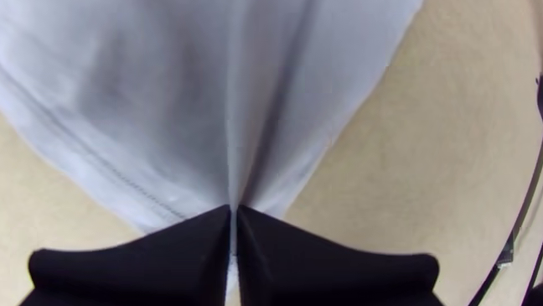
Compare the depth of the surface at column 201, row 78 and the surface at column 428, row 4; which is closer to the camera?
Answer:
The surface at column 201, row 78 is closest.
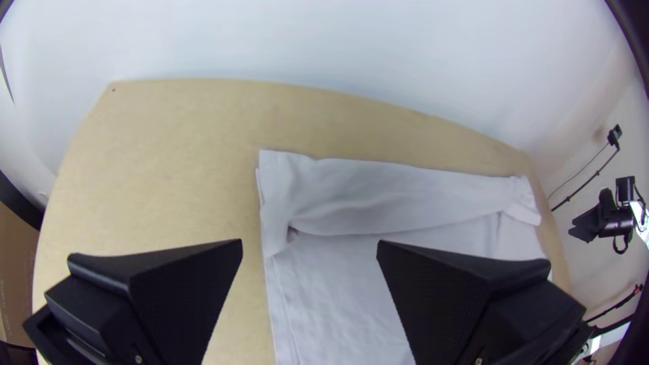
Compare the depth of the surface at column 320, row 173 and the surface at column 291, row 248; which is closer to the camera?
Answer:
The surface at column 291, row 248 is closest.
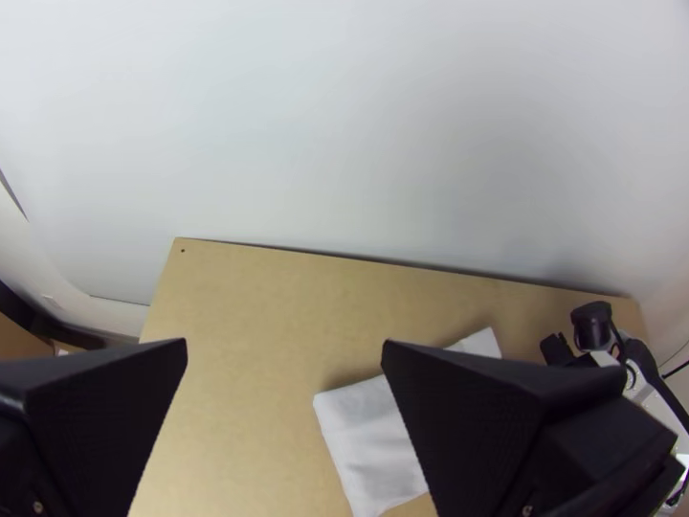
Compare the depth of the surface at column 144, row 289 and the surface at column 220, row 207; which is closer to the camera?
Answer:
The surface at column 220, row 207 is closest.
